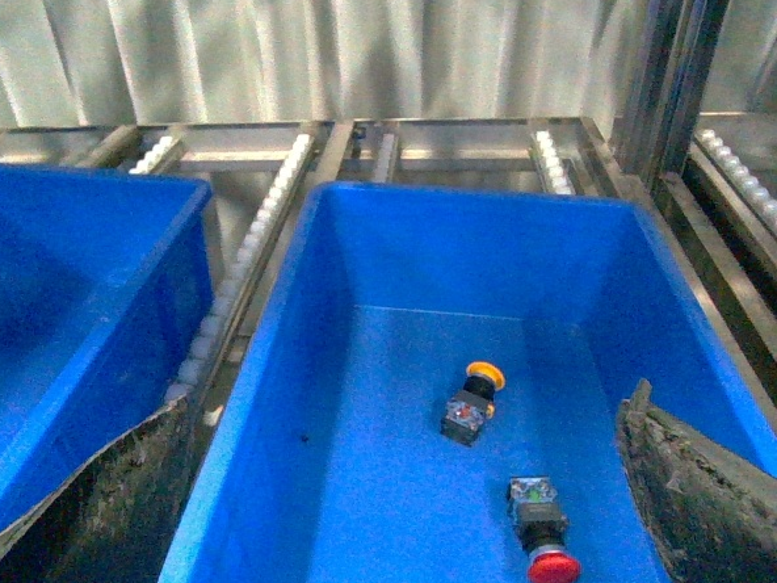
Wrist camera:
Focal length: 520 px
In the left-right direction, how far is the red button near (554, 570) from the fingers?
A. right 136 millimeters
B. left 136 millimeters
A
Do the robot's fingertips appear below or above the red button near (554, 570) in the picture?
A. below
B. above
B
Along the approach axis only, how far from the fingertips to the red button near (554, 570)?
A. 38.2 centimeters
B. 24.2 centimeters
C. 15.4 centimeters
C
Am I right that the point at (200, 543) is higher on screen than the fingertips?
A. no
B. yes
A
